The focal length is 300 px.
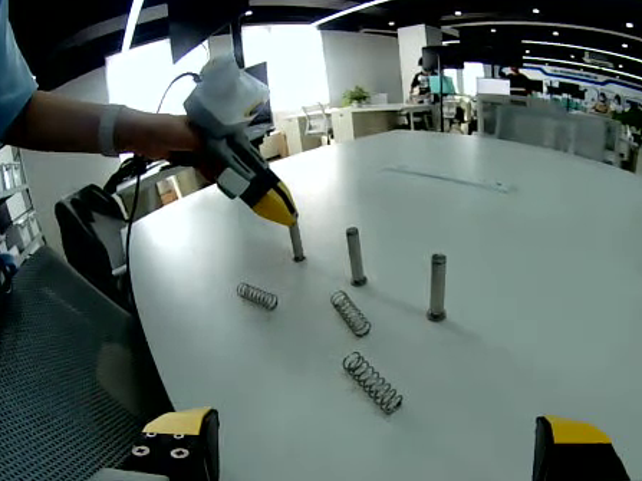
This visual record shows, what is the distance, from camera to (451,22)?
372.2cm

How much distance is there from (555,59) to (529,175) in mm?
5876

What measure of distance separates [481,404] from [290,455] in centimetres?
12.7

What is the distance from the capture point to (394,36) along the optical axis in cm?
442.8

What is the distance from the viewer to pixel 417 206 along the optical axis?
1.504 ft

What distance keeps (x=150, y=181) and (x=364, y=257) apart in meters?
2.202

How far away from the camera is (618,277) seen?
21.5 cm

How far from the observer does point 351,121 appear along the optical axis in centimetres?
333.9

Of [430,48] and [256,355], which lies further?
[430,48]

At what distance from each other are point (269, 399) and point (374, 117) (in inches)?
145.10

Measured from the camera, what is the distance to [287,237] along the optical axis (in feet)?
1.406

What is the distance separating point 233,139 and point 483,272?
0.997ft

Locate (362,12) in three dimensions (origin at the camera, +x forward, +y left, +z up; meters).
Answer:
(3.768, -0.476, 3.611)

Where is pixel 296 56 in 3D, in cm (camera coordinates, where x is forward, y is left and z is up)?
(381.5, 44.2, 264.8)

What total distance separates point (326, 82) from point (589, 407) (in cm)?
474.6

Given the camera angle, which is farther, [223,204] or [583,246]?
[223,204]

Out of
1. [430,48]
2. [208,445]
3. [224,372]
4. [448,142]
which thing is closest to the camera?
[208,445]

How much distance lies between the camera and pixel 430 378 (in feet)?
0.603

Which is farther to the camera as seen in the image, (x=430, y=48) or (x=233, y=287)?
(x=430, y=48)

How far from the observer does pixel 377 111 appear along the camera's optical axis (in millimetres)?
3421

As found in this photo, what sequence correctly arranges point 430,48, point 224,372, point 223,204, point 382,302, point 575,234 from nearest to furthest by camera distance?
point 224,372 → point 382,302 → point 575,234 → point 223,204 → point 430,48

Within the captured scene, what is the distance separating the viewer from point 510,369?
171mm

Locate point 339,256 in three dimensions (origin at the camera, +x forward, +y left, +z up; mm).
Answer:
(357, -22, -19)
